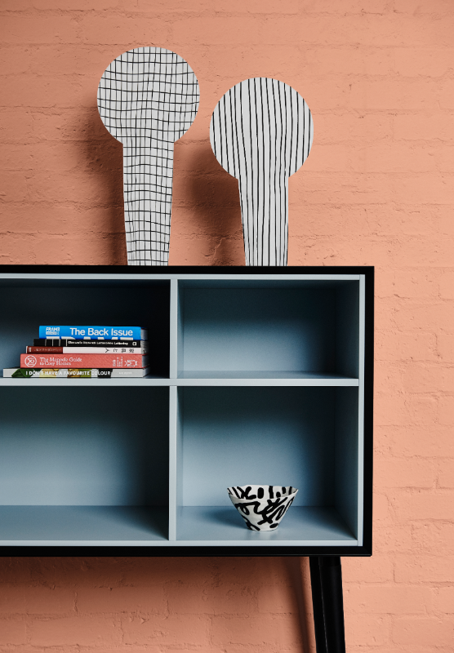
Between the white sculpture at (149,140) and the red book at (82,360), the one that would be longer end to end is the white sculpture.
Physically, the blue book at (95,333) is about 0.23 m in length.
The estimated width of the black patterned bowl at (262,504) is 0.13 m.
